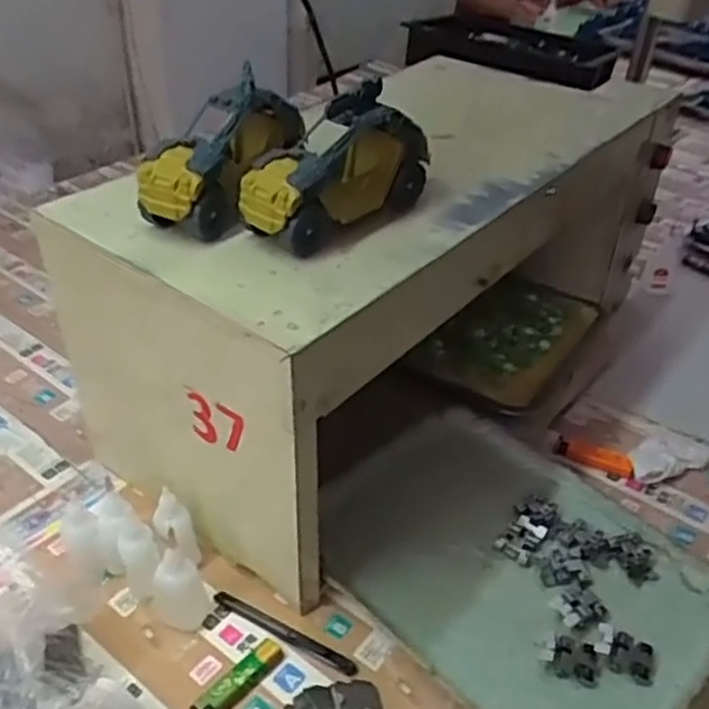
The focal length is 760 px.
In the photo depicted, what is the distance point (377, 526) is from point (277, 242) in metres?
0.282

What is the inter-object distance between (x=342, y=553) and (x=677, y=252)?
0.727 metres

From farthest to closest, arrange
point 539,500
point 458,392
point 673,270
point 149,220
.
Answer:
point 673,270 > point 458,392 > point 539,500 > point 149,220

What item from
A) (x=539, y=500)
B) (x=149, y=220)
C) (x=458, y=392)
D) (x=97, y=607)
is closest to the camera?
(x=149, y=220)

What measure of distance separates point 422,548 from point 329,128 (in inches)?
14.35

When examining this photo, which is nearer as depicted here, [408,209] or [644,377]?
[408,209]

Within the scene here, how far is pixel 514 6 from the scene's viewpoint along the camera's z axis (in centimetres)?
195.6

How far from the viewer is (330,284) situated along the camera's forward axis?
20.67 inches

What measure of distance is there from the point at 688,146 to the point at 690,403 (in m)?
0.709

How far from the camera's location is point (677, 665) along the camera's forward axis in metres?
0.591

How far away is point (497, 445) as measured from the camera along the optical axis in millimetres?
766

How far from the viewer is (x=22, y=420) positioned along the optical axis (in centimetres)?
81.2

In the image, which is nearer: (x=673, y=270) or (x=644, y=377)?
(x=644, y=377)

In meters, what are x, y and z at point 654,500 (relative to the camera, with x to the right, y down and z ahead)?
(0.295, 0.144, 0.745)

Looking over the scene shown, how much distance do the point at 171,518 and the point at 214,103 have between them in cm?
33.9

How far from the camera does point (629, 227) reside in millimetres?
923

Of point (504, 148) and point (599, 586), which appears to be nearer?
point (599, 586)

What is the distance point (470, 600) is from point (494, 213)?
0.324m

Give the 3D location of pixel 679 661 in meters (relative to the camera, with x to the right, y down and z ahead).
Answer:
(0.254, 0.240, 0.594)

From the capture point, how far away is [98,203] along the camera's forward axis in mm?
603

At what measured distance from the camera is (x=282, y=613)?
2.117 ft

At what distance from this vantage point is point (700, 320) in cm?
99.5

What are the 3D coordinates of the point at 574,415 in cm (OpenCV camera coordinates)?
(24.2, 6.7, 83.4)
